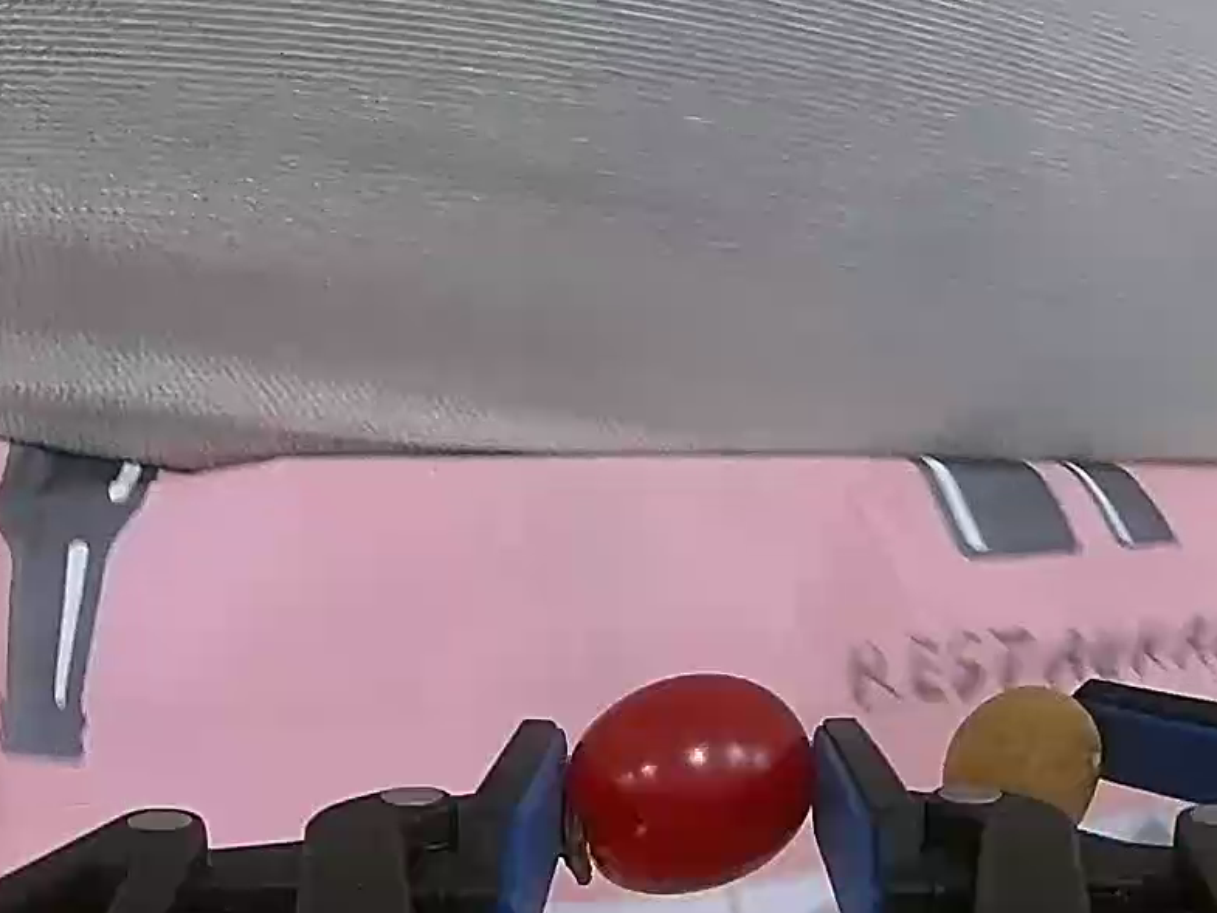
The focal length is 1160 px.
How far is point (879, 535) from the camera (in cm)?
31.3
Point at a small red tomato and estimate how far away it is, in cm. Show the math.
Location: (692, 778)
Endpoints: (583, 826), (805, 735)
Apparent size = sqrt((805 - 583)^2 + (826 - 735)^2) = 240 px
Real size: about 2.8 cm
Distance from the camera = focal length * real size / apparent size = 1160 * 2.8 / 240 = 13.5 cm
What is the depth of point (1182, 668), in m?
0.31
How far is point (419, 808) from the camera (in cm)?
10.2
